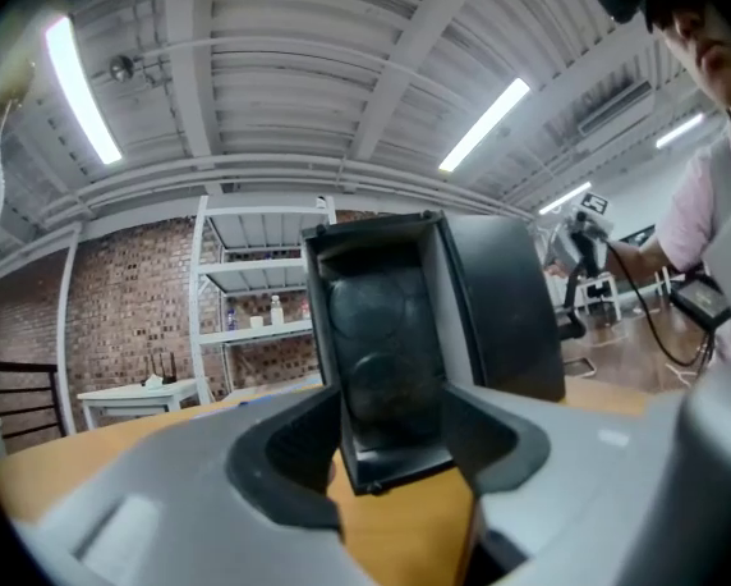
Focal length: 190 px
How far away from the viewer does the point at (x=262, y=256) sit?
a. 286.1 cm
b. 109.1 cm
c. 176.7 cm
c. 176.7 cm
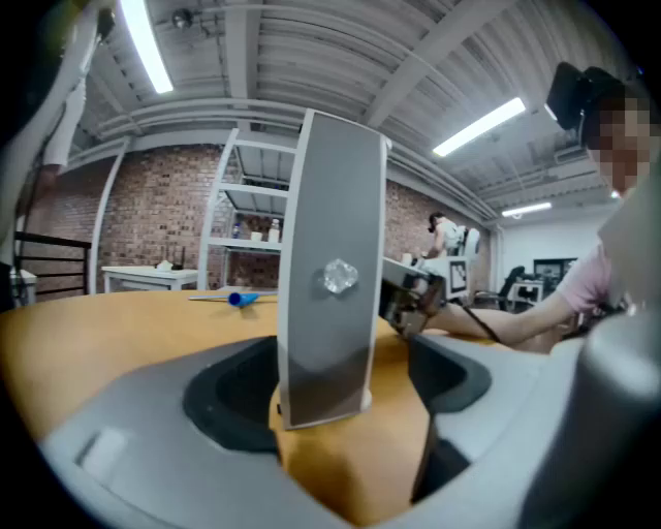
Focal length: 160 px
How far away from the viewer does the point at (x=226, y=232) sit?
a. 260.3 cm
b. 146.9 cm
b. 146.9 cm
